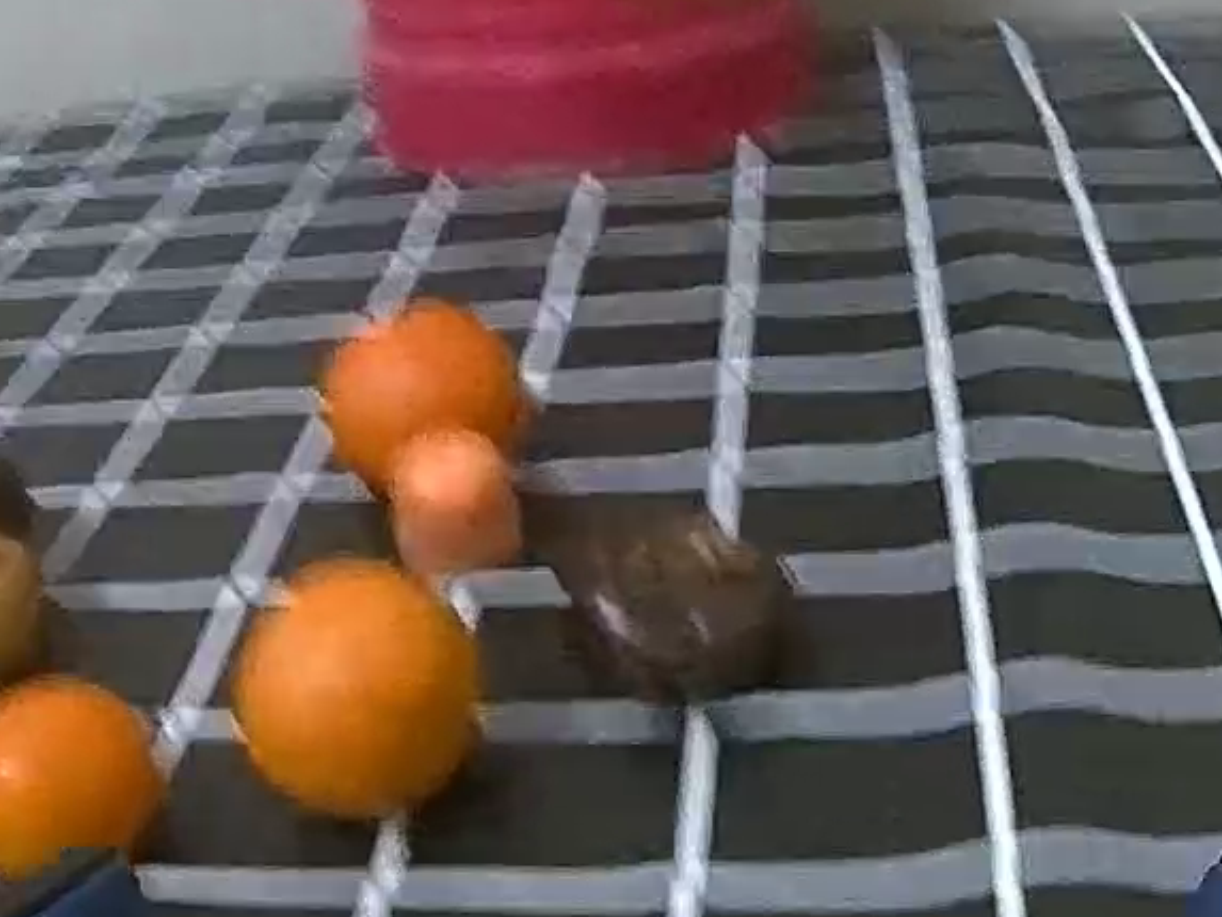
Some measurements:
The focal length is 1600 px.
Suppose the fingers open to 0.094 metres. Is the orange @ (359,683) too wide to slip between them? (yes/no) no
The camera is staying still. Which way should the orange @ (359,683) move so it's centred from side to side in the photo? right
